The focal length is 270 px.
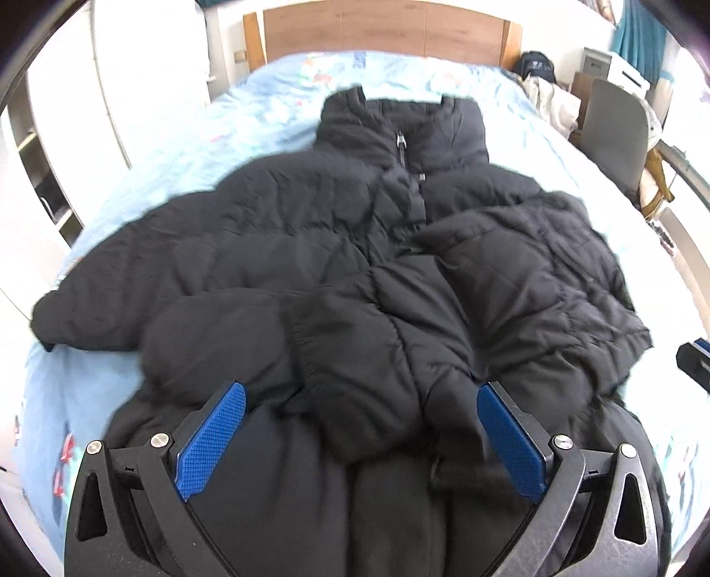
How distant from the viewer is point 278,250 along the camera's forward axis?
232 millimetres

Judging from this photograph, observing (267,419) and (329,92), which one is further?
(329,92)

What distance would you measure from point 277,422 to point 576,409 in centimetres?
18.3

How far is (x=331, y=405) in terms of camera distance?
0.460ft

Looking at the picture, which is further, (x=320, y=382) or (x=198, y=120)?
(x=198, y=120)

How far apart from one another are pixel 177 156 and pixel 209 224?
18.93 inches

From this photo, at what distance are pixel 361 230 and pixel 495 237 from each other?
13.1 centimetres

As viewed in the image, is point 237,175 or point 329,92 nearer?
point 237,175

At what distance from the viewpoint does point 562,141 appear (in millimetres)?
593

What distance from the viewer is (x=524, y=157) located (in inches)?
17.55

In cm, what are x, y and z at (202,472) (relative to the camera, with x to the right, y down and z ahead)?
(-5.1, 5.5, 6.4)

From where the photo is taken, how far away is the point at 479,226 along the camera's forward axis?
175 millimetres

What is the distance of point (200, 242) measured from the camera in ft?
0.775

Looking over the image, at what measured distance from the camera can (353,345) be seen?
0.148m

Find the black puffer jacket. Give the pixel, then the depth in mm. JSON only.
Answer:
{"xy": [355, 249], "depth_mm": 241}

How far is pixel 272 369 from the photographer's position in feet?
0.510

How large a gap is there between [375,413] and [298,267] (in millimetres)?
134

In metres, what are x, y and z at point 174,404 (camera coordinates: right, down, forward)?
(-0.127, 0.069, 0.145)
